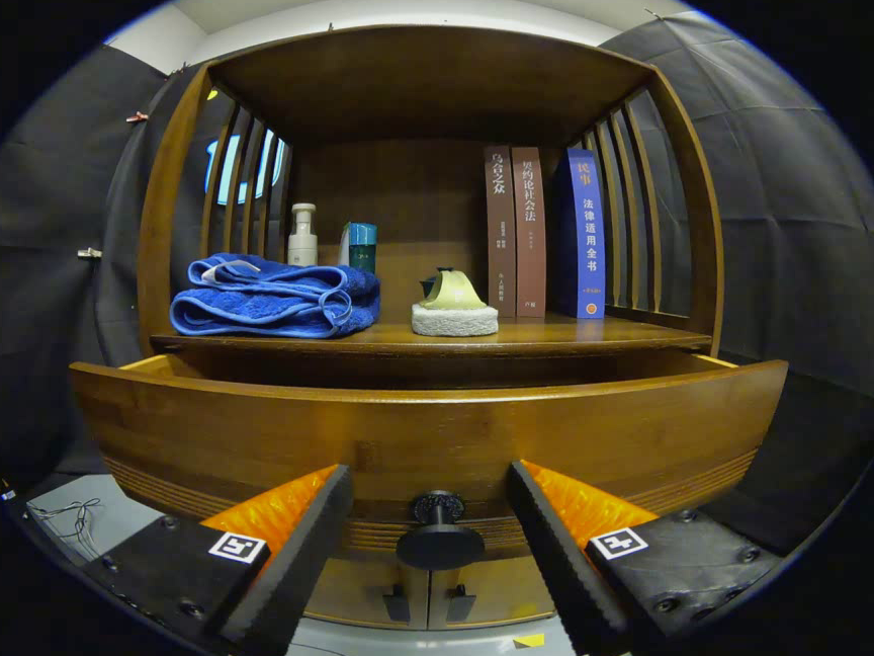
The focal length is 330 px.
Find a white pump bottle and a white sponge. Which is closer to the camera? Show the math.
White pump bottle: at (301, 237), depth ~ 44.8 cm
White sponge: at (454, 308), depth ~ 27.8 cm
Comparison: 27.8 < 44.8
Closer: white sponge
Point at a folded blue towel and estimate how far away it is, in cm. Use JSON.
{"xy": [276, 298], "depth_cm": 25.7}
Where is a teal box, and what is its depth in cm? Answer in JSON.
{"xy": [359, 246], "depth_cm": 44.9}
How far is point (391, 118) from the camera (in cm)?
44.2
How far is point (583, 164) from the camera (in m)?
0.36
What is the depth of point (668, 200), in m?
0.70
